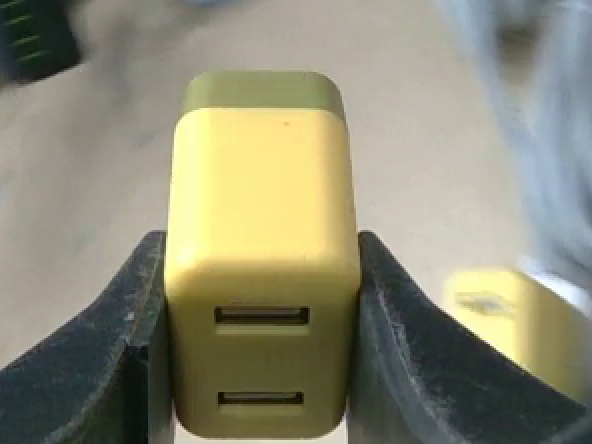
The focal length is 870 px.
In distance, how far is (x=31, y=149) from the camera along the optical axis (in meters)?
0.582

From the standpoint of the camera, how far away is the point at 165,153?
497 mm

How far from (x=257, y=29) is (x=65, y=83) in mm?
168

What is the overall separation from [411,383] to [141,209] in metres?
0.419

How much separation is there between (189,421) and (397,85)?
0.307 meters

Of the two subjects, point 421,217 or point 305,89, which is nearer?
point 305,89

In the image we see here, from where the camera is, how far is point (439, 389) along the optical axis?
8.3 centimetres

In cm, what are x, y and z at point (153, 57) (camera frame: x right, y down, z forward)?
(-9.0, -10.4, 53.7)

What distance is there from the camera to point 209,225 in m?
0.113

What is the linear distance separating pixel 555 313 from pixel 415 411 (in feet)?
0.650

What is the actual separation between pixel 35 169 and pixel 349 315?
488 millimetres

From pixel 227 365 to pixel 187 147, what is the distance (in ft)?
0.103

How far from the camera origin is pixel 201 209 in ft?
0.378

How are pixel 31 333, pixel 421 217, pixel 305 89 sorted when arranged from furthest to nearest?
pixel 31 333 → pixel 421 217 → pixel 305 89

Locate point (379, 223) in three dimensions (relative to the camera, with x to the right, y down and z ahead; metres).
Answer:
(0.037, 0.000, 0.393)

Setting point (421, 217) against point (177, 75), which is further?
point (177, 75)

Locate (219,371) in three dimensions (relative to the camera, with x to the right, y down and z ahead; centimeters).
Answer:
(-1.1, 2.0, 12.2)

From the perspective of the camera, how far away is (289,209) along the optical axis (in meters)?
0.116

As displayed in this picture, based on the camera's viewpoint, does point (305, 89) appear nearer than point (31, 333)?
Yes

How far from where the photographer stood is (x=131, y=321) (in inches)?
3.99

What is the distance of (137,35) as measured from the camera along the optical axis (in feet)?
1.829

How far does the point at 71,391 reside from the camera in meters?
0.082

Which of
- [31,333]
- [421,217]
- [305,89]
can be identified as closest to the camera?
[305,89]
